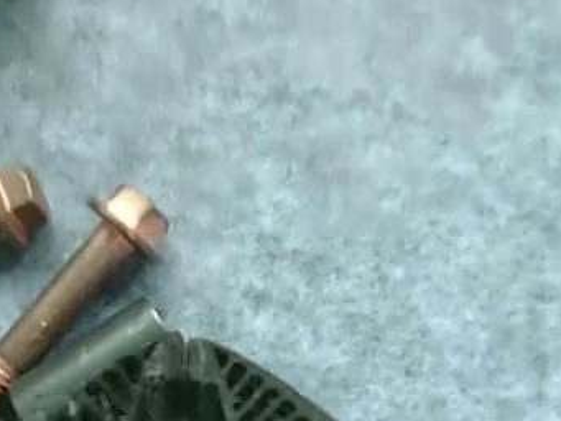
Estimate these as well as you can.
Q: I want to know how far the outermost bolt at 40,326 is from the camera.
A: 0.157 m
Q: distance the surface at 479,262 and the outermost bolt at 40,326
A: 0.101 m
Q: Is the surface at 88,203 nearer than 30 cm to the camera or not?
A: Yes
